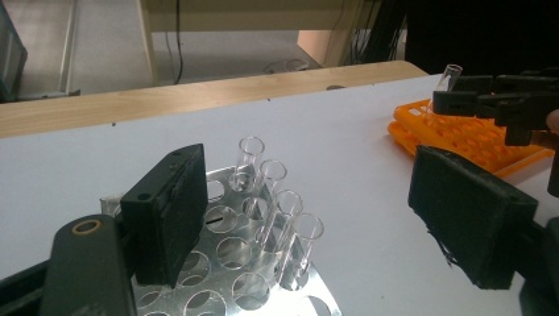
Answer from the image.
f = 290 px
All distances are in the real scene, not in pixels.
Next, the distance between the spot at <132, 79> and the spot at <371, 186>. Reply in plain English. Straight line: 1678 millimeters.
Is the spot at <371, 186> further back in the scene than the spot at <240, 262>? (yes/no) Yes.
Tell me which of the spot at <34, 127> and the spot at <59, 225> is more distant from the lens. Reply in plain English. My answer is the spot at <34, 127>.
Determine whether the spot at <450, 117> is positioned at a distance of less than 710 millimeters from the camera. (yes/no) Yes.
